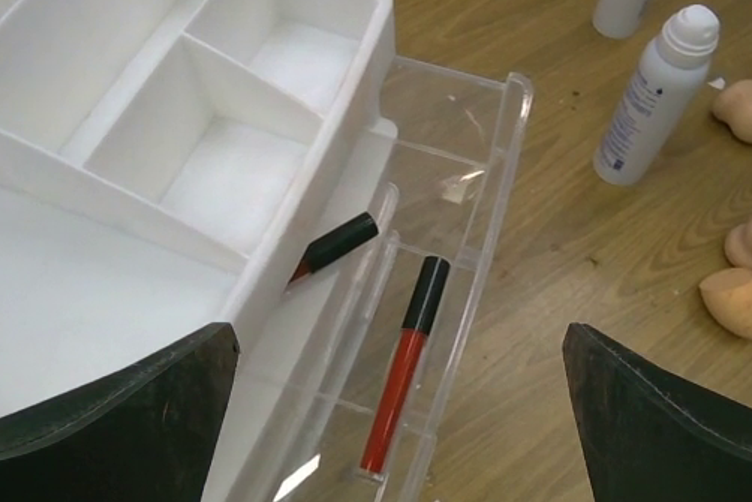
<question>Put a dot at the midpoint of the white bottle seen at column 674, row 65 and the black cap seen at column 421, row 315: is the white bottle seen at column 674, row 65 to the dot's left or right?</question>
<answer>right</answer>
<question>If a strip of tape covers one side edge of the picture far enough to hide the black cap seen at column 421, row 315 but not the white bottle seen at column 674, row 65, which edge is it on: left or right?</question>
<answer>left</answer>
